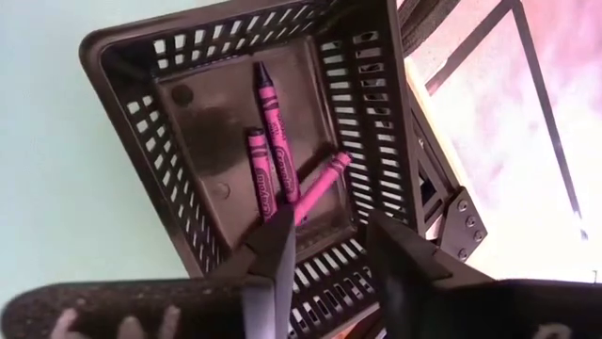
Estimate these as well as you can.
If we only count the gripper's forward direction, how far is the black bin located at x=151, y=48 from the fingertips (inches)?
About 0.6 in
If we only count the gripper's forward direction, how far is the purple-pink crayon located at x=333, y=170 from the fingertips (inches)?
About 2.9 in
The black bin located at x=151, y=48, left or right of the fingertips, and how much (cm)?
Left: 6.2 cm
